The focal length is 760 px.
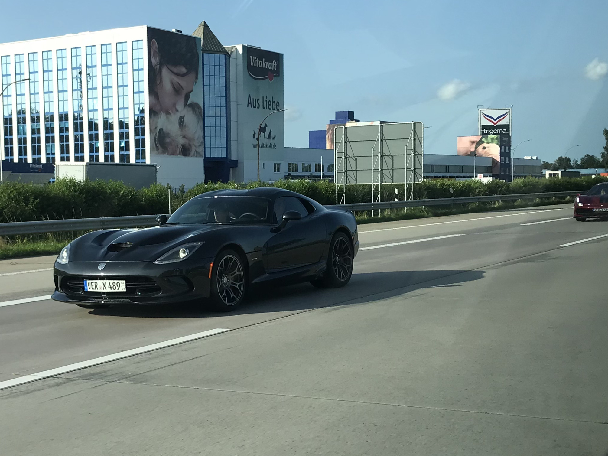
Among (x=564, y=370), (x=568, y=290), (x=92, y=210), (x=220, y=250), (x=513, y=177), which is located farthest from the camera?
(x=513, y=177)

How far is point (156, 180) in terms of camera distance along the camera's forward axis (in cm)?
6791

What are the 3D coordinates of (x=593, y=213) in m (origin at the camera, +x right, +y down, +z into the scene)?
(9.21, -0.46, 24.18)

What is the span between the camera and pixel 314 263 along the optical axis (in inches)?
394

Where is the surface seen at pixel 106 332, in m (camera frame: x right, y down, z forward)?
(-1.93, 1.02, 7.49)

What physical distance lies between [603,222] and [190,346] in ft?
66.3

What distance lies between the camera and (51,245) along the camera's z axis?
1751 centimetres

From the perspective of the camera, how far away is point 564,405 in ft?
15.7

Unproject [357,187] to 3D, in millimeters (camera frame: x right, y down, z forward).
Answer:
(2435, -1853, 34532)

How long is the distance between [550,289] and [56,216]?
1673 cm

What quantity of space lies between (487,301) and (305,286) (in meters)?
2.88

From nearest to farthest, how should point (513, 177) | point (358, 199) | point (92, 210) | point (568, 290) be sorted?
point (568, 290) → point (92, 210) → point (358, 199) → point (513, 177)

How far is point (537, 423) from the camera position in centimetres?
443

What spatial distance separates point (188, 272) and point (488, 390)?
381 centimetres

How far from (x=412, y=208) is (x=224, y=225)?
25.0 m

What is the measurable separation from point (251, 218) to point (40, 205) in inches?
582

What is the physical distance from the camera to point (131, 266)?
795cm

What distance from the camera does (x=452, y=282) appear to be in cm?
1080

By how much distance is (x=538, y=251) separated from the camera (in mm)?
15388

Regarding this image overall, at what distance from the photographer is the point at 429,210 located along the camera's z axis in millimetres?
34275

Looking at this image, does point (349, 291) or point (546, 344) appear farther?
point (349, 291)

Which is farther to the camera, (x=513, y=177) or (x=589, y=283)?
(x=513, y=177)

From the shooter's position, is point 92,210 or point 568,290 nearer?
point 568,290
